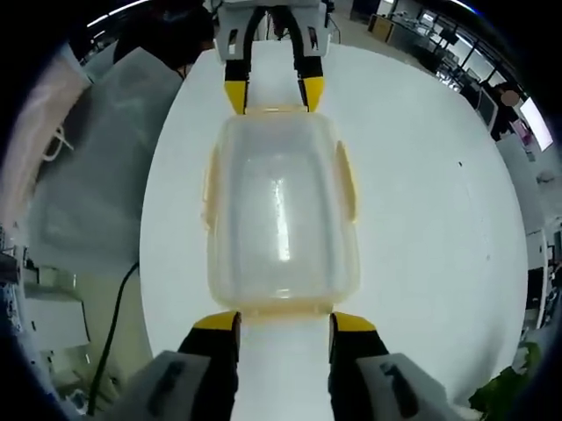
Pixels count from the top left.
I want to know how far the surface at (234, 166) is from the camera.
about 21.1 cm

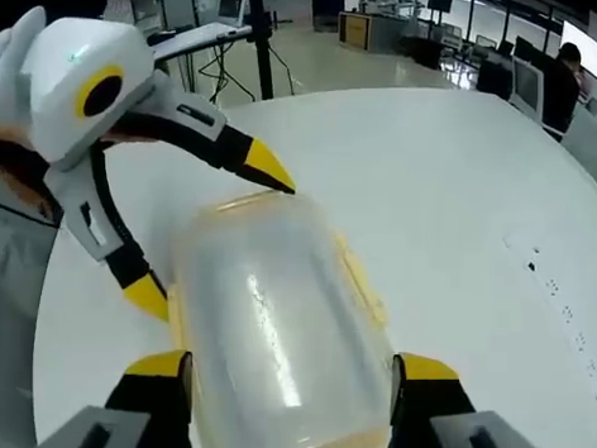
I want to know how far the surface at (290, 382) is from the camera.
about 16.3 cm

